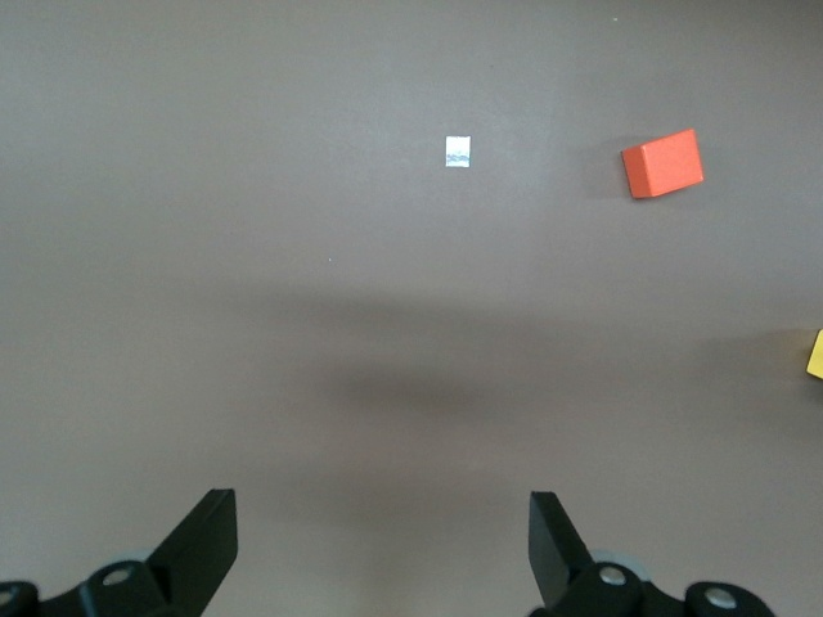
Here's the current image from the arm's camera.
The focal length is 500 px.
According to the wrist camera, the orange cube sits relative to the claw's center line at 0.175 meters up.
The side offset from the fingertips to the orange cube works out to 0.237 meters to the right.
The depth of the orange cube is 0.454 meters.
